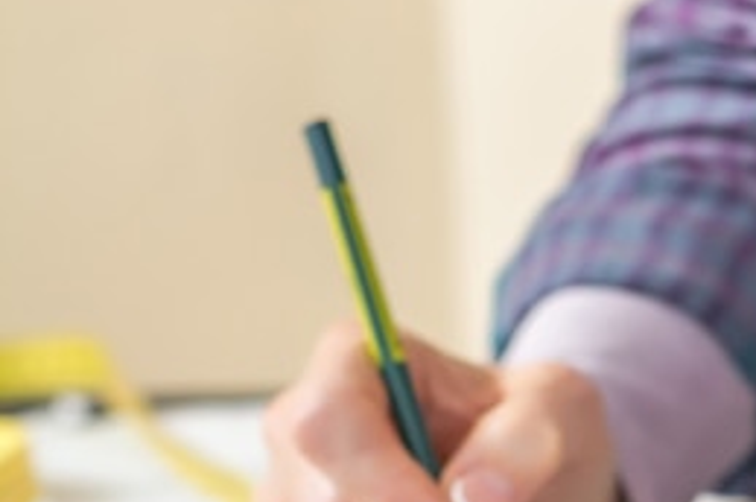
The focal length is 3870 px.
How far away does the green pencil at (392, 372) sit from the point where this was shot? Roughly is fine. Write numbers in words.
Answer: one hundred two centimetres
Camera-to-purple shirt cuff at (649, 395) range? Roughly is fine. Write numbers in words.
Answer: one hundred eleven centimetres
